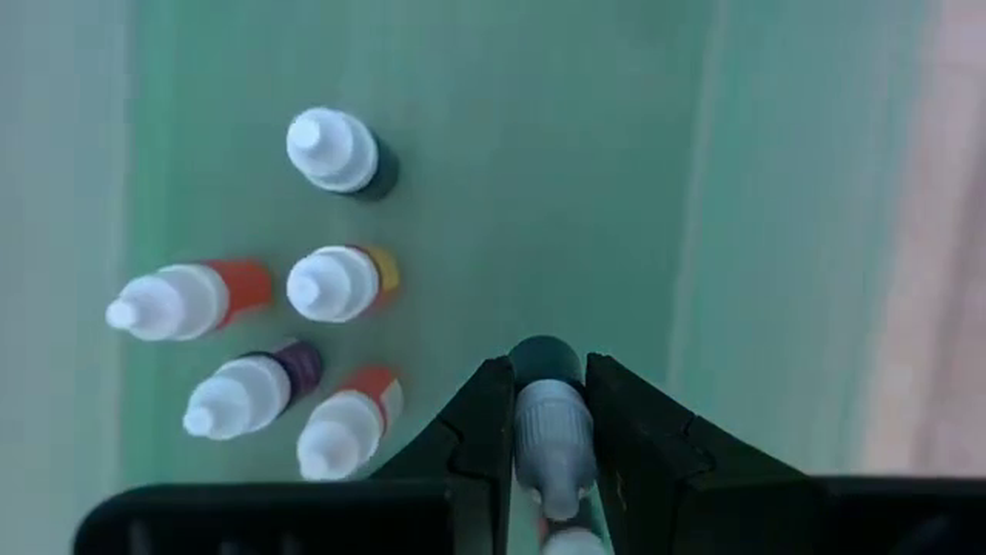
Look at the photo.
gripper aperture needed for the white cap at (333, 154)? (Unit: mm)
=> 21 mm, roughly.
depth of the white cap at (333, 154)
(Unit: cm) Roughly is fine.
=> Roughly 11 cm.
